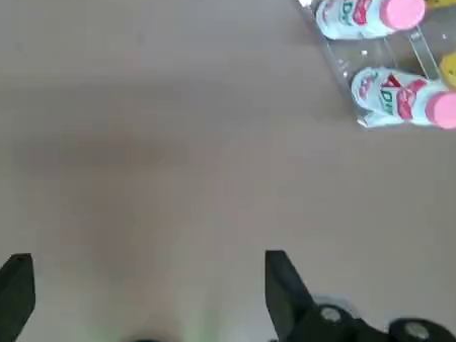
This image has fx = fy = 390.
Across and up/down, how far is the pink cap seen at [403, 8] from where the TCP is pointing in meters? Round it.
Answer:
right by 0.24, up by 0.14
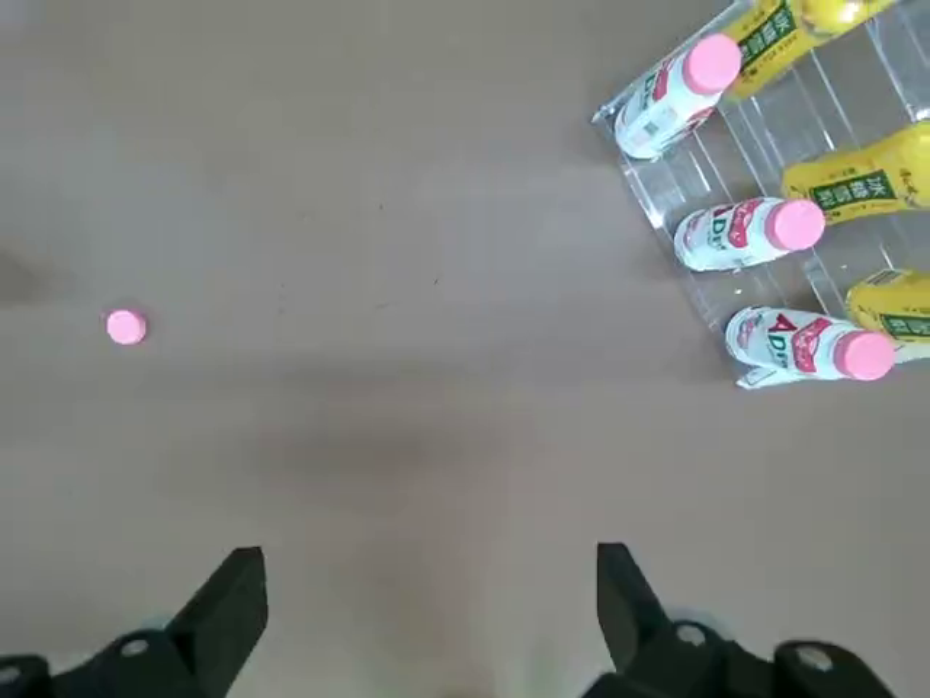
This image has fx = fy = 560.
Across and up/down, how far is the pink cap seen at [715, 58] from where the TCP is pointing in meters? Round it.
Answer:
right by 0.19, up by 0.24
